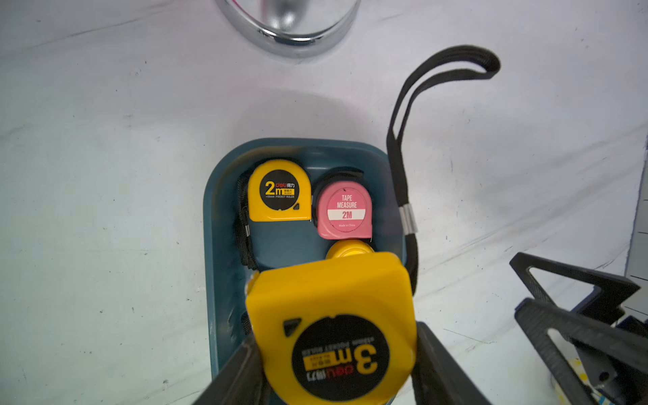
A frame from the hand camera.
The estimated depth of the spot at (508, 252) from the camera is 32.3 cm.
The camera sees the spot at (502, 93) at a depth of 29.4 cm.
The estimated depth of the spot at (278, 203) from the camera is 20.8 cm.
In this image, the depth of the spot at (344, 156) is roughly 21.3 cm.
Along the camera's viewing axis, the spot at (595, 228) is 36.7 cm out.
The straight-line distance between the spot at (278, 203) and the spot at (225, 238) is 5.3 cm.
